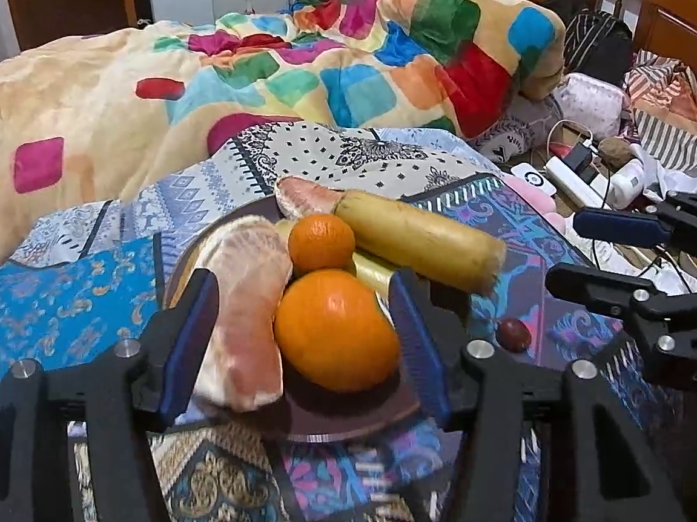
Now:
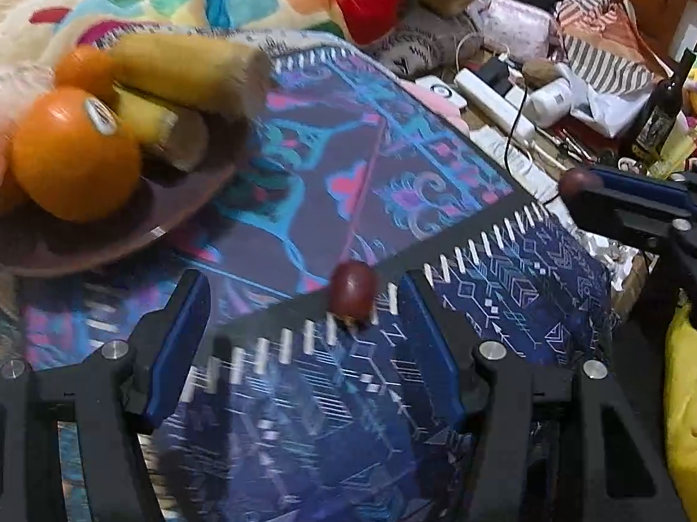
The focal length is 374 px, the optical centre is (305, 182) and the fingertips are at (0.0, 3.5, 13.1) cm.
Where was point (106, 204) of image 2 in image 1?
[378, 379]
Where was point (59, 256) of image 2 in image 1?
[315, 416]
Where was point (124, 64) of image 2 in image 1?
[357, 230]
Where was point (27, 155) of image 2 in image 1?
[316, 349]
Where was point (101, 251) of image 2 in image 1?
[363, 418]
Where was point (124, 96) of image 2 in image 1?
[356, 258]
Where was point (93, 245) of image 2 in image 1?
[351, 409]
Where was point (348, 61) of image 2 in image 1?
[502, 194]
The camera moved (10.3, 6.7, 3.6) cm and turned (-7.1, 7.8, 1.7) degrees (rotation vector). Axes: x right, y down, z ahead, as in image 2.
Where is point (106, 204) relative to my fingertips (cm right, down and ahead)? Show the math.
Match in image 1: (378, 379)
Lens distortion: too large to triangulate
Depth by eye ≈ 14.6 cm
Right of the camera ≈ -8.7 cm
Down from the camera ≈ 1.0 cm
From the fingertips = (right, down, depth) - fingertips = (-8.7, 1.0, 14.6) - (0.0, 3.5, 13.1) = (-8.7, -2.5, 1.5) cm
Between the fingers? no
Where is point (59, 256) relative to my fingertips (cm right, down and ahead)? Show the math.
Match in image 1: (315, 416)
Lens distortion: too large to triangulate
Depth by eye ≈ 14.1 cm
Right of the camera ≈ -11.2 cm
Down from the camera ≈ 3.4 cm
From the fingertips = (right, down, depth) - fingertips = (-11.2, 3.4, 14.1) - (0.0, 3.5, 13.1) = (-11.2, -0.1, 1.0) cm
Between the fingers? no
